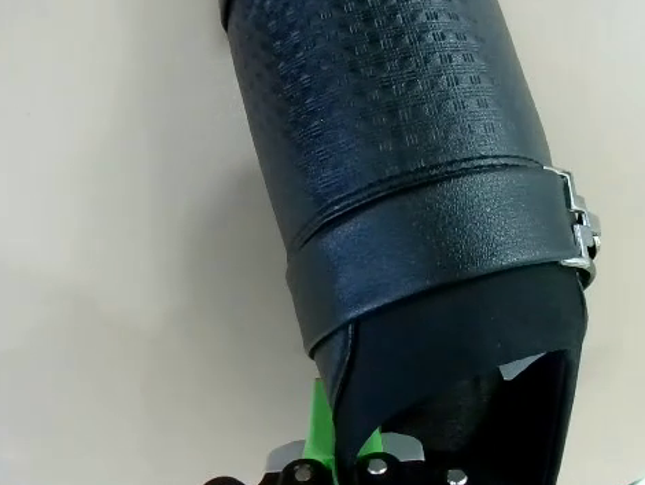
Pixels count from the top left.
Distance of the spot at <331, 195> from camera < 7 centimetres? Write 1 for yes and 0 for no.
0
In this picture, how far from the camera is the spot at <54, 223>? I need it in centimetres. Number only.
17.4
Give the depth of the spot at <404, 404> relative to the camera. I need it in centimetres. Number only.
9.7
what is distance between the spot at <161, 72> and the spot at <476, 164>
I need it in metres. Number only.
0.114
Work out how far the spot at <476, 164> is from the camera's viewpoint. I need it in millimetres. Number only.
101
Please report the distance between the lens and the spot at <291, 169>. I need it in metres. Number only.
0.117
